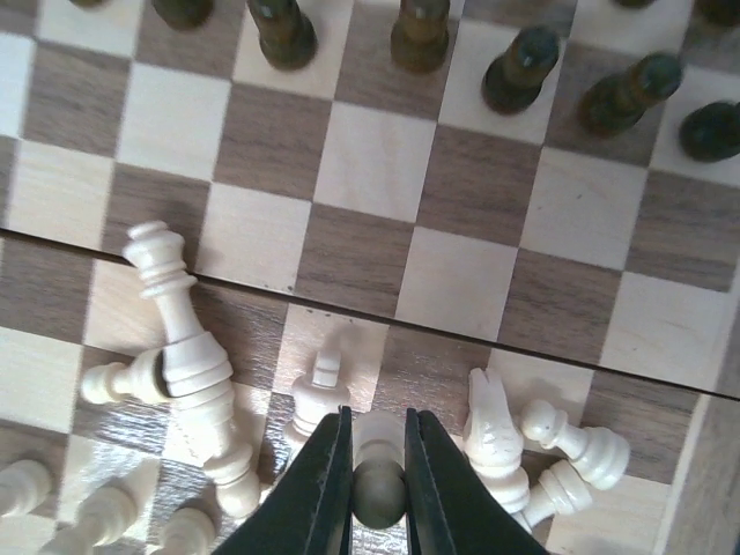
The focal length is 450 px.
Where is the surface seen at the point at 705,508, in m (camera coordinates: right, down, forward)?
(0.101, 0.068, 0.133)

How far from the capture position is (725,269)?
128mm

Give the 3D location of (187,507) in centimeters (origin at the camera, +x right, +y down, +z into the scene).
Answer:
(-5.7, 7.3, 14.3)

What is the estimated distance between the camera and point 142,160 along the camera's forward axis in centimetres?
13.4

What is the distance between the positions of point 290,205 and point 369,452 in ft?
0.237

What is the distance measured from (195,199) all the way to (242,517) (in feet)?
0.307

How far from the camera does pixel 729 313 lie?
0.421ft

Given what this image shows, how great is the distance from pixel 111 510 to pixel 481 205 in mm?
144

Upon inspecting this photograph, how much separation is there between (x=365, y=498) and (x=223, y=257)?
0.080 m

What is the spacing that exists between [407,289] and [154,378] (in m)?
0.075

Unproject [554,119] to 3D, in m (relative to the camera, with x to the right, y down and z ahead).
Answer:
(0.054, -0.045, 0.127)

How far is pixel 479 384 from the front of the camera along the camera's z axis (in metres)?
0.120

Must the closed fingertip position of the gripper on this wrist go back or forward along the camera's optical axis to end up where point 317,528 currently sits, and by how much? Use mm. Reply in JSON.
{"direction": "back", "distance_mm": 41}

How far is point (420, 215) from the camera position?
13.1 cm

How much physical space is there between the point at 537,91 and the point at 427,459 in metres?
0.099

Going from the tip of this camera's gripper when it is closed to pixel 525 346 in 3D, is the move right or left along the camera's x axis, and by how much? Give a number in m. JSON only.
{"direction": "right", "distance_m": 0.044}

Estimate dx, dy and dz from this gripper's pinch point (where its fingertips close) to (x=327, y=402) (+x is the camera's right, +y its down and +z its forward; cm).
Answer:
(-1.3, 0.0, 2.6)

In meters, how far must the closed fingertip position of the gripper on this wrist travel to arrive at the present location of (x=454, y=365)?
0.045

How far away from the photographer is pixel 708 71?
0.408 ft

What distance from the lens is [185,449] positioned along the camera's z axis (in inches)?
5.55

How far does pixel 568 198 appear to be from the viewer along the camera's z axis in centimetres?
12.9

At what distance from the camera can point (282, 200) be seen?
13.3 centimetres
